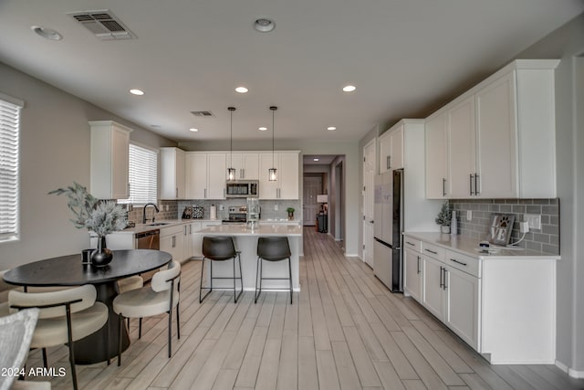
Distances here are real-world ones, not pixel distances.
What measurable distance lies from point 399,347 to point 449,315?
2.16 ft

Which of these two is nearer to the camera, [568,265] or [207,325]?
[568,265]

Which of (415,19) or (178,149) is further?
(178,149)

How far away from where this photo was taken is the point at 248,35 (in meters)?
2.33

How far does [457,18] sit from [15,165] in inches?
174

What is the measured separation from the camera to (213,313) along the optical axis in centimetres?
332

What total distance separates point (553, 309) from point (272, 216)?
5168mm

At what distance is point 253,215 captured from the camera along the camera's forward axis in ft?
14.7

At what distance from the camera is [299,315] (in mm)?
3271

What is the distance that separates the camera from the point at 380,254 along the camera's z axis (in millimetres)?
4445

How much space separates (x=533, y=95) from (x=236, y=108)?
349 cm

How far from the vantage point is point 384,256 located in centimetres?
427

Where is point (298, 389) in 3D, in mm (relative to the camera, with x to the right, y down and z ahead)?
(50, 1407, 1988)

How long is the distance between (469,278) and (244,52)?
2.93m

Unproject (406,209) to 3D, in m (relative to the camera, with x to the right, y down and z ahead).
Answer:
(1.64, 0.21, 3.94)

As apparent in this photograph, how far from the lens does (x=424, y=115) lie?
15.0 ft

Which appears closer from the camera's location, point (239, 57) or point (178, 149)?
point (239, 57)

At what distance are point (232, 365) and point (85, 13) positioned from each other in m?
2.97

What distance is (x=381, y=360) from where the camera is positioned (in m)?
2.36

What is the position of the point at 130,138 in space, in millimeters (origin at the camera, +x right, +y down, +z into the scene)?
(-2917, -1019, 4945)

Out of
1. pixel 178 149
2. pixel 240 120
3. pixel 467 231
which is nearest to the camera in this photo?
pixel 467 231

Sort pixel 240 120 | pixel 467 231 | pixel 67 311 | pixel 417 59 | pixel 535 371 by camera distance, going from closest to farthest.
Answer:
pixel 67 311
pixel 535 371
pixel 417 59
pixel 467 231
pixel 240 120

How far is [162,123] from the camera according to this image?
5.14 metres
